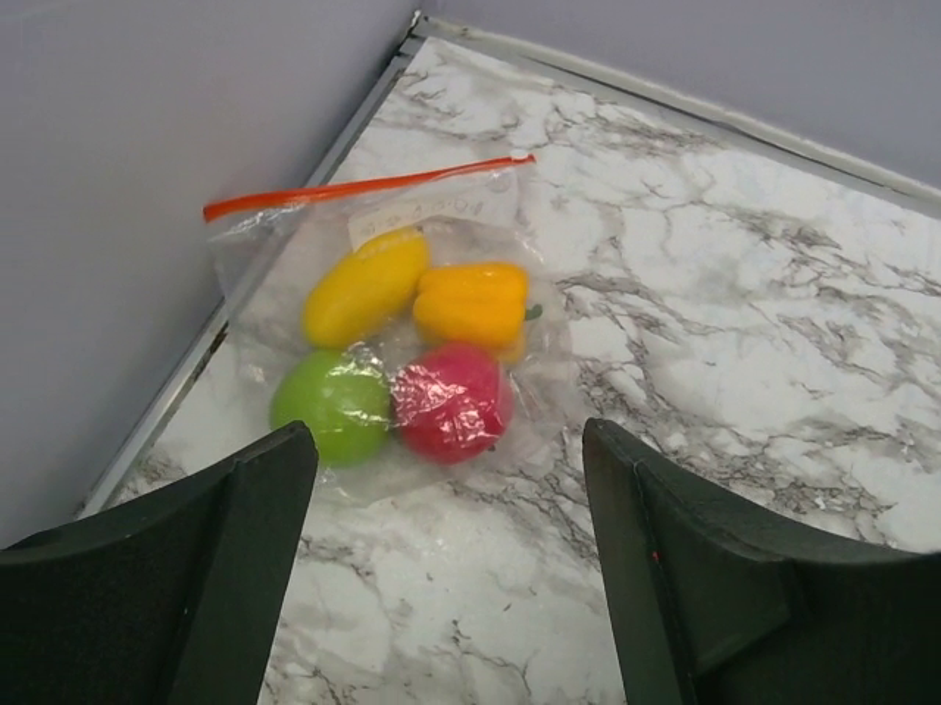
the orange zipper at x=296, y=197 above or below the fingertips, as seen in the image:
above
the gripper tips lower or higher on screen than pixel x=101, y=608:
higher
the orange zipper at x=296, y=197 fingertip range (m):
0.369
